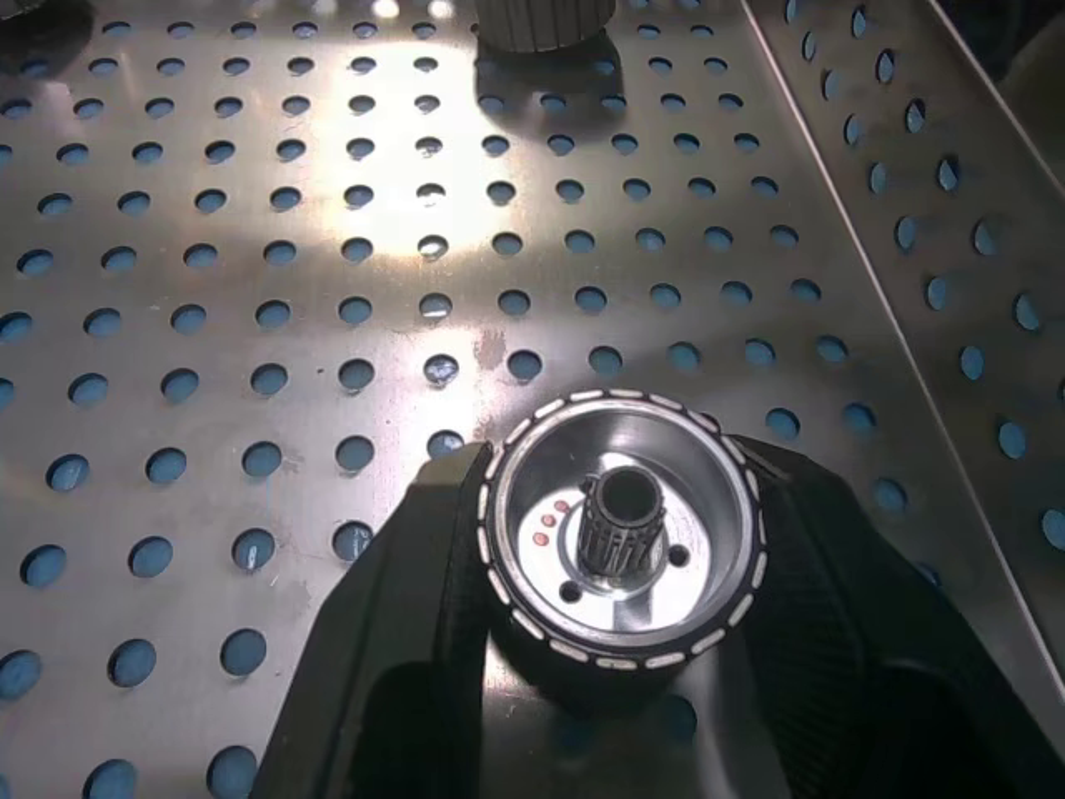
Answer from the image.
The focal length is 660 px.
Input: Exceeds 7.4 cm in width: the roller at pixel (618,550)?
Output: no
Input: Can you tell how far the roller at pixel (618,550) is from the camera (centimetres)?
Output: I'd say 8.5 cm.
